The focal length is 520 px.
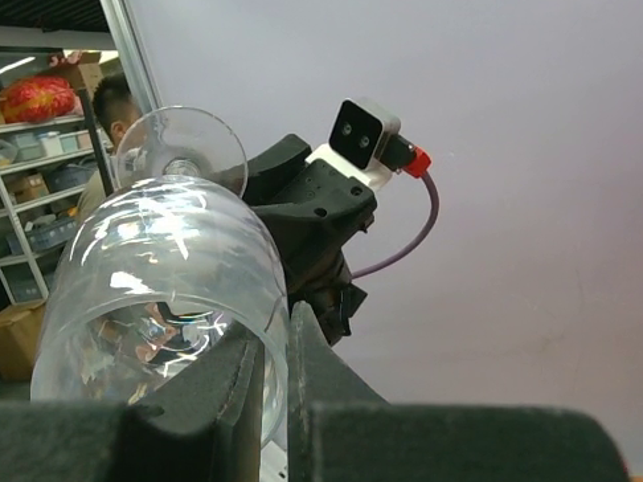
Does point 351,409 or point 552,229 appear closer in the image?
point 351,409

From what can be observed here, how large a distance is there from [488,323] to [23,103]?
4.278 m

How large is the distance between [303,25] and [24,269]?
12.942ft

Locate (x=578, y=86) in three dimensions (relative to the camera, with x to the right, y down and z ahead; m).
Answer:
(0.312, -0.187, 0.635)

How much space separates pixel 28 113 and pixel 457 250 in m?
4.216

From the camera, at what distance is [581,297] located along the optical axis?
71.4cm

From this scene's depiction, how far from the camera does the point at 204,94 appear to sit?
0.789m

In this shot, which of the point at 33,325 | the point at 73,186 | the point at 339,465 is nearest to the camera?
the point at 339,465

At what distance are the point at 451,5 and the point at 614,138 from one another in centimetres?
25.8

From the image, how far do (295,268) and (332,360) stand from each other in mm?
223

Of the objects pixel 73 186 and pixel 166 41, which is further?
pixel 73 186

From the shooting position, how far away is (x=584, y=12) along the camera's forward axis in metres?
0.609

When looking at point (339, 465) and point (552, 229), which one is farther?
point (552, 229)

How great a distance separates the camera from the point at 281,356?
132 millimetres

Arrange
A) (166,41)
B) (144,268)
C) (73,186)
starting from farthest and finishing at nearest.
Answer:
(73,186), (166,41), (144,268)

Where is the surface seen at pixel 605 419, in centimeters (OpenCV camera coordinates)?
(41.4, 26.0, 75.8)

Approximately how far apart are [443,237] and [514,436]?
732 millimetres

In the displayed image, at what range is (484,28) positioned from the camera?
64.5cm

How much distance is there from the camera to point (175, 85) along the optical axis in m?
0.798

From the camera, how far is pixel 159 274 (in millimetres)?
132

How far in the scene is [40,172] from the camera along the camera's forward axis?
404.5 centimetres

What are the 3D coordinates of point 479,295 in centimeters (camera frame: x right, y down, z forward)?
(23.0, 8.0, 75.7)

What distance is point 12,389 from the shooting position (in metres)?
3.634
